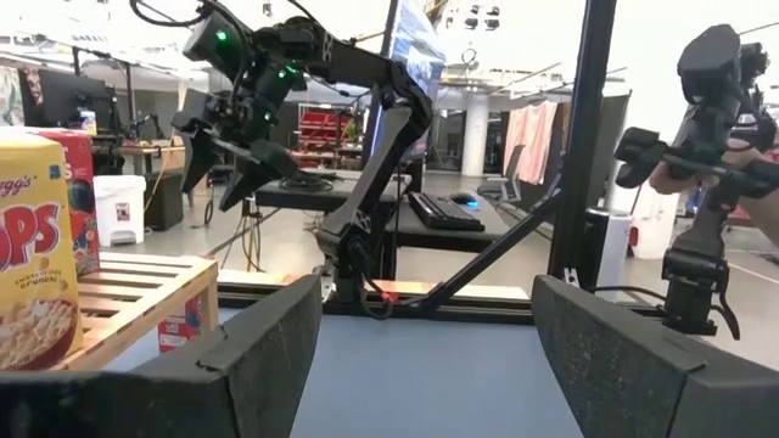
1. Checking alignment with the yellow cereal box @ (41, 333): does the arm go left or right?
left
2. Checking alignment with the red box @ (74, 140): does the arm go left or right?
left
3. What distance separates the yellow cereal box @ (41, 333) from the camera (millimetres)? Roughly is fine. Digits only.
207
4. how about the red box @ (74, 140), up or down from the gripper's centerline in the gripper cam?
up
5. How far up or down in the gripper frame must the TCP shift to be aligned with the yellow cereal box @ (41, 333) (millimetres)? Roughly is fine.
down: 71
